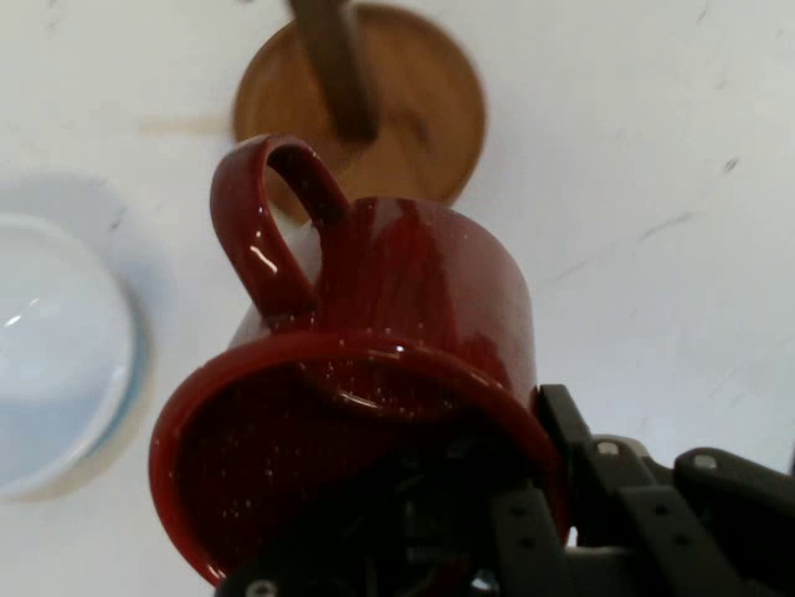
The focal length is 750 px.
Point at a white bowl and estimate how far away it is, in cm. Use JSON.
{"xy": [55, 347], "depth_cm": 44.0}
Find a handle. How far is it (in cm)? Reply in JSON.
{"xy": [267, 230], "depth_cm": 13.4}
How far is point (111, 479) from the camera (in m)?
0.43
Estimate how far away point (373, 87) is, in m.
0.41
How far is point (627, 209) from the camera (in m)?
0.42
